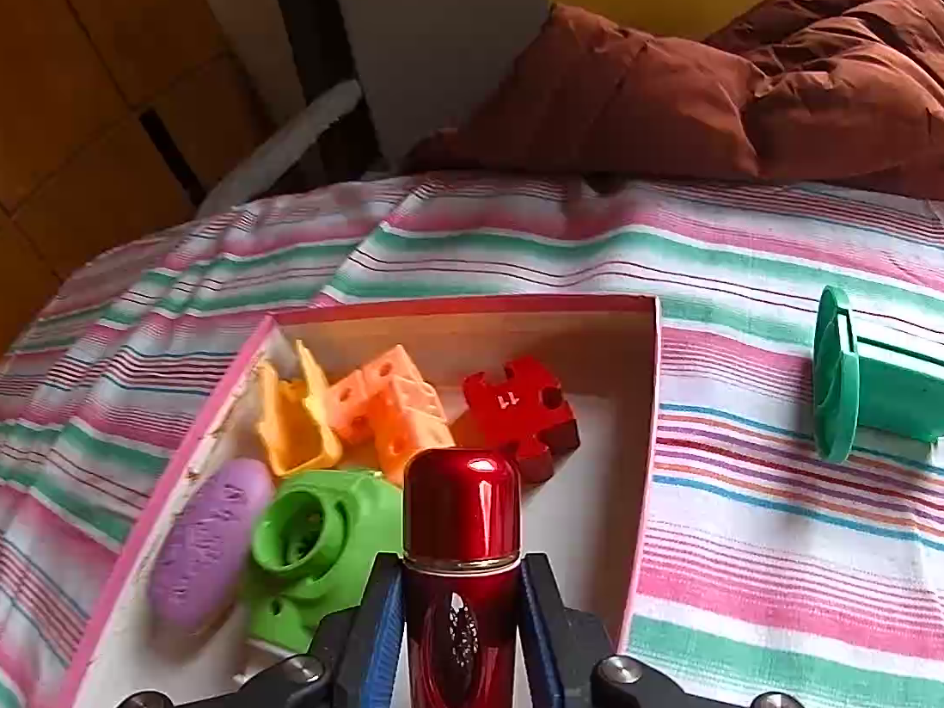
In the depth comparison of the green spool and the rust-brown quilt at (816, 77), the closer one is the green spool.
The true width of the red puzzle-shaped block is 3.3 cm.
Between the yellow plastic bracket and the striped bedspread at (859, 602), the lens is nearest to the striped bedspread.
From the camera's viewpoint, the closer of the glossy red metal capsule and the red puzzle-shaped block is the glossy red metal capsule.
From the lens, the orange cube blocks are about 19.1 cm away.
